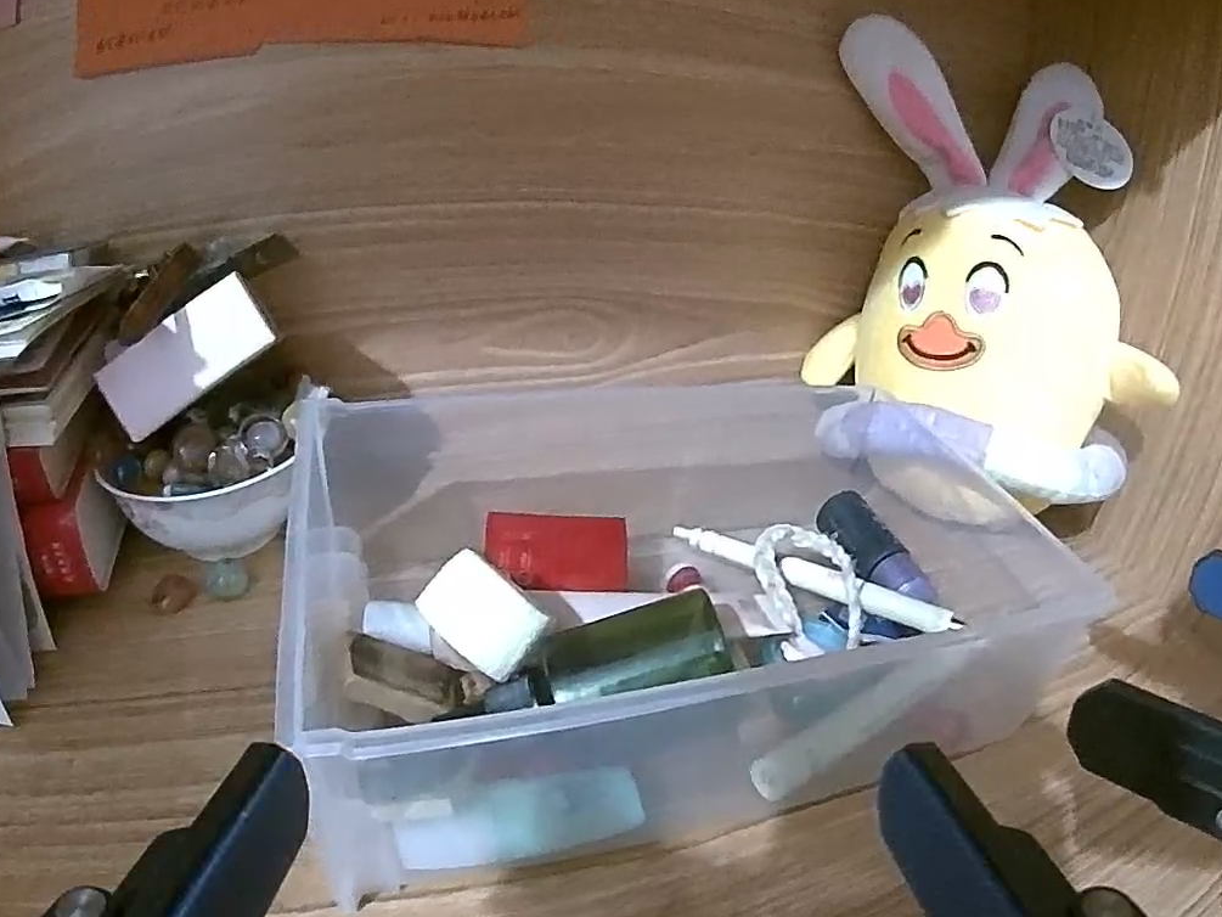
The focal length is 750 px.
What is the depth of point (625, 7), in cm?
28.9
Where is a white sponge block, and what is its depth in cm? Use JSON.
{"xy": [480, 630], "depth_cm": 21.5}
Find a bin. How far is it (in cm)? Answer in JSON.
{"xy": [693, 442], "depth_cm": 31.8}
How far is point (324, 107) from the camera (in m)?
0.278
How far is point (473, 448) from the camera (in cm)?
28.9
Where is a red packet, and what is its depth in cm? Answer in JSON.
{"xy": [556, 547], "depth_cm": 28.2}
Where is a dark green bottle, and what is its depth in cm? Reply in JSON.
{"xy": [638, 648], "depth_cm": 21.2}
